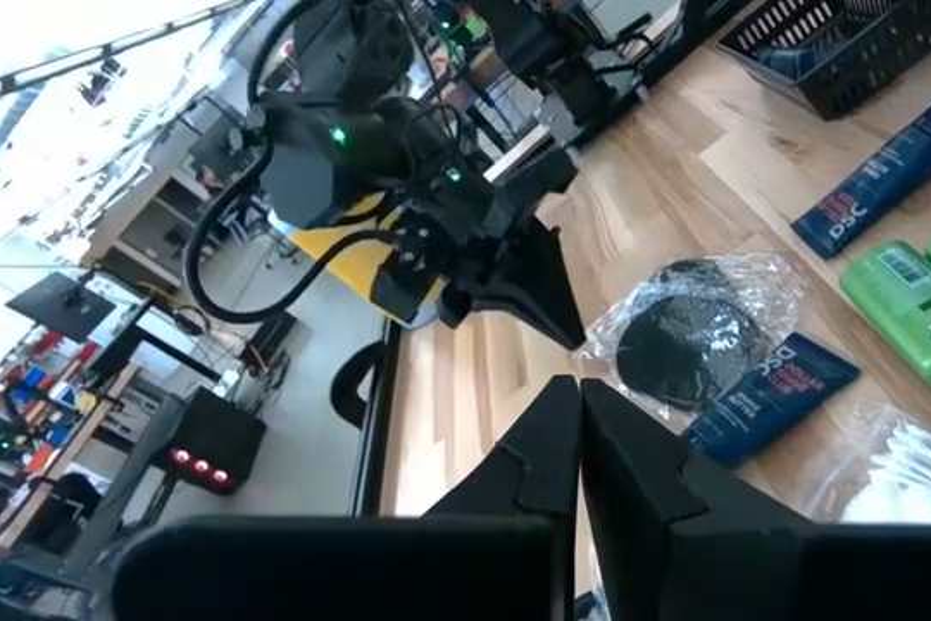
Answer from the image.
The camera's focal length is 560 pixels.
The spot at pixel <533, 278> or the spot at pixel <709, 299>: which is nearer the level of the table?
It's the spot at pixel <709, 299>.
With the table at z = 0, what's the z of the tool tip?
The drop is 19.5 centimeters.
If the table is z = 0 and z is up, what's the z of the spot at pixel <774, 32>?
It's 2.9 centimeters up.
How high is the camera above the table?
It's 26.7 centimeters up.
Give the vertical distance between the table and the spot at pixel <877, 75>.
It's 1.5 centimeters up.
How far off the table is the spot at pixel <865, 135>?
Its height is 0.0 centimeters.
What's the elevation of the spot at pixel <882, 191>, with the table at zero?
Its height is 1.6 centimeters.
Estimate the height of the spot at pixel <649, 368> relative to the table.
Its height is 1.7 centimeters.
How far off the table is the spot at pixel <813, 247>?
It's 0.0 centimeters up.
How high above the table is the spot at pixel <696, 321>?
Its height is 1.8 centimeters.
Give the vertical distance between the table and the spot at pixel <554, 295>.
Its height is 8.2 centimeters.
